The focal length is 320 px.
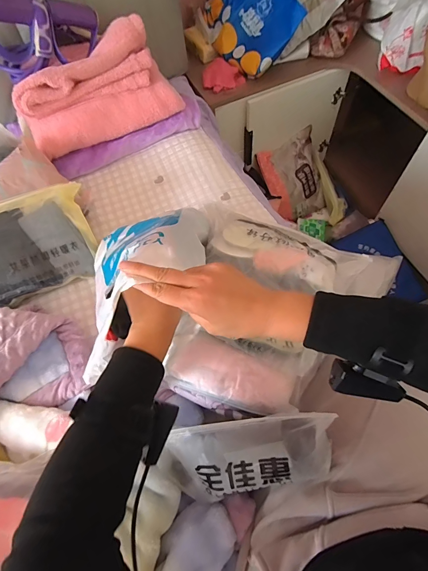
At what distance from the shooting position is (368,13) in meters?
1.12

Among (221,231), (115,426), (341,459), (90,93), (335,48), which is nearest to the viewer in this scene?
(115,426)

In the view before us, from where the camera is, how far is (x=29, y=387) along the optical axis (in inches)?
20.92

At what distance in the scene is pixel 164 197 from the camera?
2.456 ft

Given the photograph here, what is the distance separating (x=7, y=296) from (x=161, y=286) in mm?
435

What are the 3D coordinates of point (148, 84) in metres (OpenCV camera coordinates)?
(-0.156, -0.482, 0.762)

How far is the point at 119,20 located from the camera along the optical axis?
71.8 cm

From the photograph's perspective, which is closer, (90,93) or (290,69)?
(90,93)

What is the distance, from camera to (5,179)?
2.152ft

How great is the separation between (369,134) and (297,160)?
328 mm

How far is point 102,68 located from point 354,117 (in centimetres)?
101.7

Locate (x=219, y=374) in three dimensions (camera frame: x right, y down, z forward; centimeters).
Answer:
(0.7, 13.0, 46.4)

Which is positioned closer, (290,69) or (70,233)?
(70,233)

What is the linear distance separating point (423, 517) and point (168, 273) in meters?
0.40

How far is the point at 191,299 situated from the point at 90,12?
77.6cm

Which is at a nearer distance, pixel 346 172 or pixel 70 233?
pixel 70 233

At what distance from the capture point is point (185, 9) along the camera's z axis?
3.800 feet

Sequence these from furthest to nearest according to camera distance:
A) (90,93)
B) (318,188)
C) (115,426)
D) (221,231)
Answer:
(318,188), (90,93), (221,231), (115,426)

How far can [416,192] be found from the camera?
3.417 ft

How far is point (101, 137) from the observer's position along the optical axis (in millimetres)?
756

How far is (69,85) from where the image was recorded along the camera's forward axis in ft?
2.27

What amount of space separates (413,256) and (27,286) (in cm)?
122.6

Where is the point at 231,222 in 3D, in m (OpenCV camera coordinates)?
(0.031, -0.115, 0.580)
